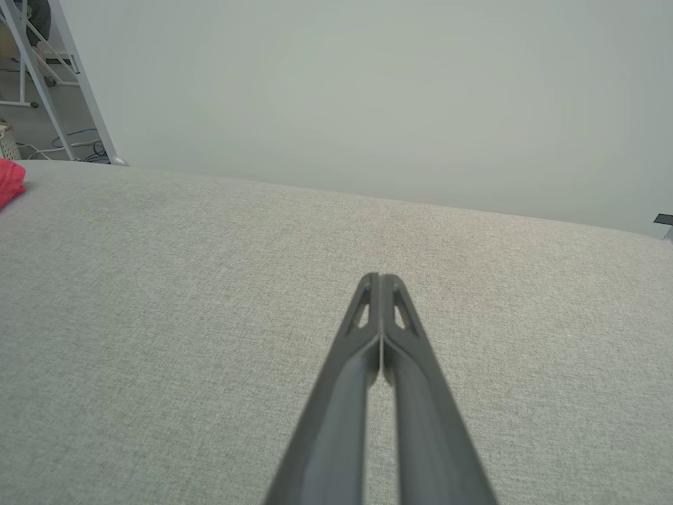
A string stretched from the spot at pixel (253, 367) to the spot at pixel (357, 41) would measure 20.6 inches.
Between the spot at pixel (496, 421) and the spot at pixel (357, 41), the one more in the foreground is the spot at pixel (496, 421).
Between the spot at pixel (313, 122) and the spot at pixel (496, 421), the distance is 22.8 inches.
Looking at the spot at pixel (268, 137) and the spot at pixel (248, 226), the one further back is the spot at pixel (268, 137).
